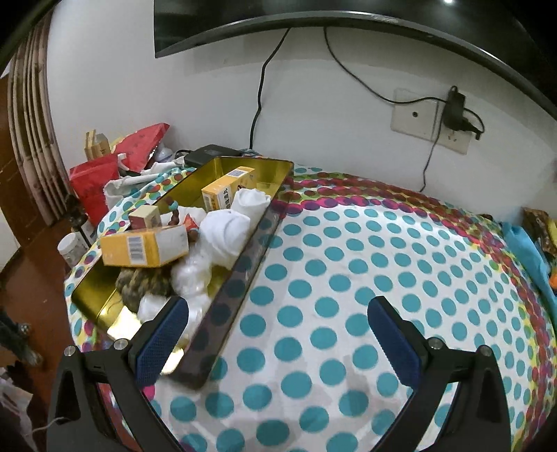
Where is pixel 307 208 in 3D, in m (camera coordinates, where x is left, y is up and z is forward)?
(-0.045, 0.042, 0.328)

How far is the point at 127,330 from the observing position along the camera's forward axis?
0.167 metres

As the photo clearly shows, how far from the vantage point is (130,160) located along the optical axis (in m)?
0.466

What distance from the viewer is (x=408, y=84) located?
0.260 meters

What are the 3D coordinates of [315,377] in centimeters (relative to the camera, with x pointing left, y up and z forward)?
(-3.0, -11.6, 14.6)

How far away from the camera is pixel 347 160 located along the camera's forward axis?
0.412m

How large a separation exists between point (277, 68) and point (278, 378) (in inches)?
19.54

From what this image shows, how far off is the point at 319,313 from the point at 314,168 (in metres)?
0.334

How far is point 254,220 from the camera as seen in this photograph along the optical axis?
22.3 cm

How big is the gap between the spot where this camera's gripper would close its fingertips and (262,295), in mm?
88

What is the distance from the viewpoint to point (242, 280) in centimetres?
19.3

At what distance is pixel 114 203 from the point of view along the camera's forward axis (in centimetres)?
37.4

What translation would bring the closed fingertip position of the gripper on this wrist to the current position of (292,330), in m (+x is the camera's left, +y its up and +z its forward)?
(-0.012, -0.049, 0.053)

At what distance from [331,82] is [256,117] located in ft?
0.608

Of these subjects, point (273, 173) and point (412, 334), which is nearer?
point (412, 334)

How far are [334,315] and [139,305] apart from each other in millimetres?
180

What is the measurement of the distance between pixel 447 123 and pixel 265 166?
0.343 m

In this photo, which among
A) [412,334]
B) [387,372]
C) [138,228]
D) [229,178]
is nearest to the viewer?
[412,334]

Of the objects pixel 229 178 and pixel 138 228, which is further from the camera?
pixel 229 178

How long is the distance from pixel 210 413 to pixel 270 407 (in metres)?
0.049

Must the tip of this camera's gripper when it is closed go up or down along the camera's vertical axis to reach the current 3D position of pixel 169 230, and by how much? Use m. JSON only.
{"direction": "up", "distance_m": 0.041}

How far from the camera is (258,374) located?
5.88 inches

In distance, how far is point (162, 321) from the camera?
0.079 meters

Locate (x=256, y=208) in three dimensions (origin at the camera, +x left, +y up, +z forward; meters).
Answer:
(0.022, 0.029, 0.221)

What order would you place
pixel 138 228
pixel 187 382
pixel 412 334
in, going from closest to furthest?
1. pixel 412 334
2. pixel 187 382
3. pixel 138 228

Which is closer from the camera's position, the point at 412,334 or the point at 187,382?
the point at 412,334

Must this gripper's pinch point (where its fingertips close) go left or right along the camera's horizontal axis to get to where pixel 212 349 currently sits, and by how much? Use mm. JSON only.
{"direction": "left", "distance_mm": 54}
